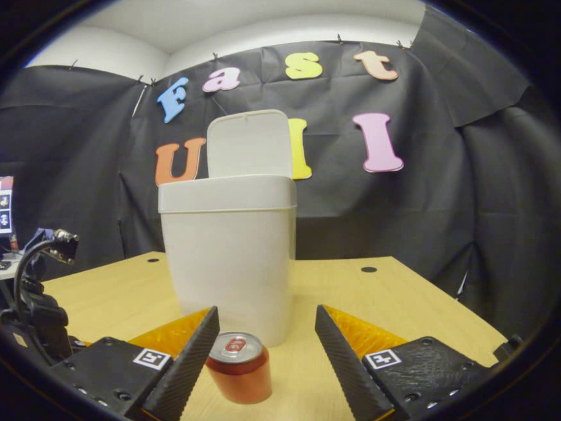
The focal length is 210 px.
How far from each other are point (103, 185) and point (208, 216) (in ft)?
3.419

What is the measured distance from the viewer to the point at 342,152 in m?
0.749

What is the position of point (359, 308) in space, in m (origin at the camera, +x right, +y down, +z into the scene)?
(0.172, 0.235, 0.366)

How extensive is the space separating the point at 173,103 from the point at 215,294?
4.051 feet

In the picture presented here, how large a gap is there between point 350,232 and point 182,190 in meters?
0.654

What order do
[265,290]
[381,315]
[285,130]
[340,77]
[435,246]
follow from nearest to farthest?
1. [265,290]
2. [381,315]
3. [285,130]
4. [435,246]
5. [340,77]

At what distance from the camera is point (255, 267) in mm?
245

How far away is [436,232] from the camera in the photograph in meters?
0.658

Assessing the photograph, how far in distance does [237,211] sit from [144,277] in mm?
521

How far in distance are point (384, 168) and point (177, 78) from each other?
1.361 m

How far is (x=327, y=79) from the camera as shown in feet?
2.529

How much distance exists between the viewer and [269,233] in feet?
0.799

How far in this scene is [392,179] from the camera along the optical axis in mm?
699

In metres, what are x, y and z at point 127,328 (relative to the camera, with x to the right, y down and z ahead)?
(-0.287, 0.250, 0.237)

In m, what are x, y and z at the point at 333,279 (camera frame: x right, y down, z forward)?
(0.158, 0.226, 0.553)

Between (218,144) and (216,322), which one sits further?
(218,144)

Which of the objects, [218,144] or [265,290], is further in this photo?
[218,144]

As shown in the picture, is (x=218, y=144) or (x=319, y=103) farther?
(x=319, y=103)

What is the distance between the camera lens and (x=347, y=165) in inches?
29.19

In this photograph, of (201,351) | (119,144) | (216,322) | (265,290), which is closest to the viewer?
(201,351)

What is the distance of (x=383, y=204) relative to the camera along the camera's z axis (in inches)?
28.16

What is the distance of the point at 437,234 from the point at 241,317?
81.9 cm

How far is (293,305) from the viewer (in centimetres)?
41.3
